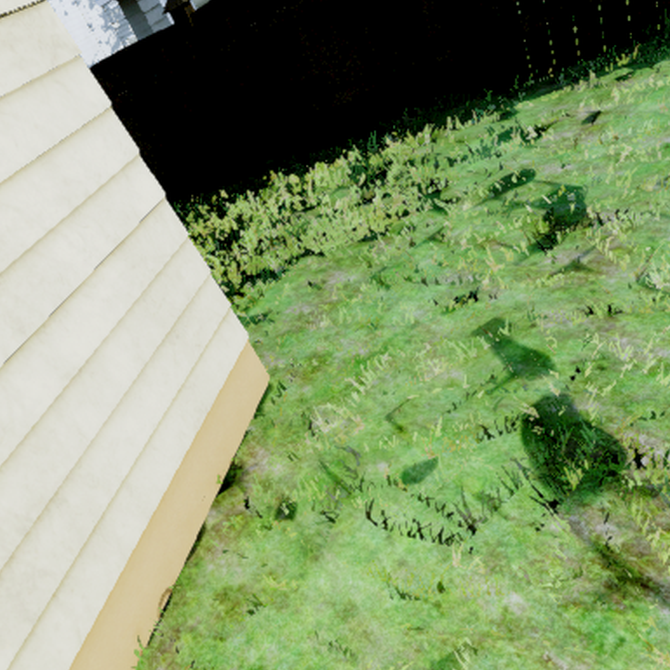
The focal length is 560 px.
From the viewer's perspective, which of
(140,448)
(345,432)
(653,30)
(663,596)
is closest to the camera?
(663,596)

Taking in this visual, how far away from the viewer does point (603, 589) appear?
1.97 m

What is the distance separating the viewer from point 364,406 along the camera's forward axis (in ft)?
10.2

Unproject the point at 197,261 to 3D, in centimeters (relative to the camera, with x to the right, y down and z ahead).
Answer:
(-79, -41, 308)

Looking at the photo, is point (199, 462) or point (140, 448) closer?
point (140, 448)

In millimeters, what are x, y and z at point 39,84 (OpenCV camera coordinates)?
(-1275, -1074, 2267)

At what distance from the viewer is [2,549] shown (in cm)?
182

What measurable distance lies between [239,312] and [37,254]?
226 cm

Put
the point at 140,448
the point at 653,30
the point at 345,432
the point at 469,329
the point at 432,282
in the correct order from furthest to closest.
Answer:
1. the point at 653,30
2. the point at 432,282
3. the point at 469,329
4. the point at 345,432
5. the point at 140,448

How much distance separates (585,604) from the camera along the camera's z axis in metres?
1.95

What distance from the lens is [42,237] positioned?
217 centimetres

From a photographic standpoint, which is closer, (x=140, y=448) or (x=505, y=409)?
(x=140, y=448)

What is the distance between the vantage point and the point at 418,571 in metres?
2.23

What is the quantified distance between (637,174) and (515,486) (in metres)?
2.54

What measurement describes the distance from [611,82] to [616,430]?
13.1ft

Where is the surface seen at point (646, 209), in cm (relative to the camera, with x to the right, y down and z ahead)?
(180, -73, 356)

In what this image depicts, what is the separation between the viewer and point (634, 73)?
16.9 ft

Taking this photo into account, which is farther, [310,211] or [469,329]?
[310,211]

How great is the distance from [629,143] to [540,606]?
348 cm

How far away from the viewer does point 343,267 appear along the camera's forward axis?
4.47m

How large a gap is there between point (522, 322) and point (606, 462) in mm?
981

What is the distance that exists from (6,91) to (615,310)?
294 cm

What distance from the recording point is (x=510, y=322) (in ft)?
10.5
